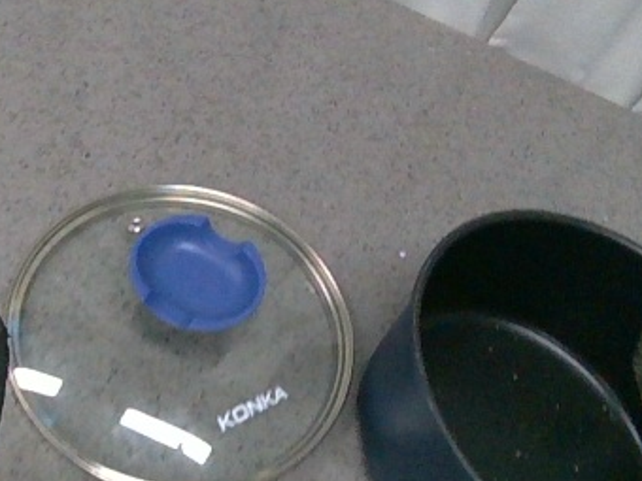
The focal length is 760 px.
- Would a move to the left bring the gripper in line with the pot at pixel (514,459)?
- No
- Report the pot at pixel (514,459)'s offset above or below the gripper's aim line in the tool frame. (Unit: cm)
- Down by 22 cm
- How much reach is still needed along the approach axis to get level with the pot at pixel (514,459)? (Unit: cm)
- Around 17 cm
